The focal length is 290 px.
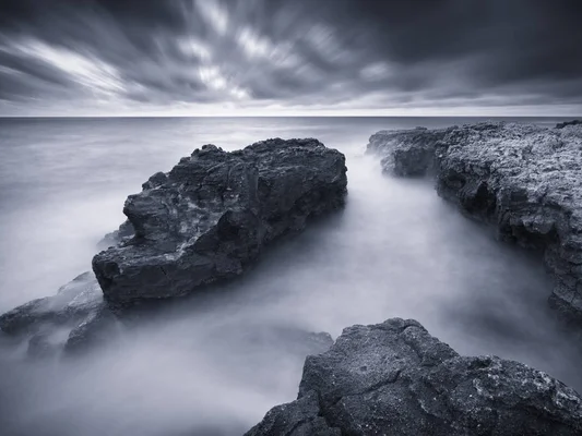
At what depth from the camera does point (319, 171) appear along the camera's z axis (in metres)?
12.3

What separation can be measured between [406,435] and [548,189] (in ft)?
27.0

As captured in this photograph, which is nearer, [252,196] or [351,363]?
[351,363]

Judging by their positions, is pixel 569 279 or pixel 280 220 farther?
pixel 280 220

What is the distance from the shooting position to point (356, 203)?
15.0 metres

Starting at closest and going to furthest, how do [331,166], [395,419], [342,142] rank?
[395,419]
[331,166]
[342,142]

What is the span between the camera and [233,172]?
9.90 m

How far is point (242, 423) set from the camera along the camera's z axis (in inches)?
255

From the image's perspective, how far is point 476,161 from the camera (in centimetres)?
1074

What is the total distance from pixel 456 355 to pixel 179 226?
7.80 m

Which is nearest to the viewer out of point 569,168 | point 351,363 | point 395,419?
point 395,419

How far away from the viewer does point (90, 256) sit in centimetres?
1422

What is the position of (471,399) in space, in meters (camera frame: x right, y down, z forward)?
(2.29, 2.31, 3.64)

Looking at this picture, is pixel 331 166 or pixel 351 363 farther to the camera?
pixel 331 166

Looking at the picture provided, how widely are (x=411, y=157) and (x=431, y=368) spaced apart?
50.2 feet

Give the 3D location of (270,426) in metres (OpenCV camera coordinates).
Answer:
(-0.27, 2.70, 3.80)

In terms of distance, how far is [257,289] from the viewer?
406 inches

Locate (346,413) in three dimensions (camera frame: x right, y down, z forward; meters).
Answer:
(0.75, 2.65, 3.94)

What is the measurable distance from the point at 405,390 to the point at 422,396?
0.72 ft

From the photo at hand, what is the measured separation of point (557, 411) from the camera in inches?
134

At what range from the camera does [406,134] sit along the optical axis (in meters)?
21.7

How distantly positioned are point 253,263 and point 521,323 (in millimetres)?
8488

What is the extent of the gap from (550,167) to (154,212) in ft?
40.4
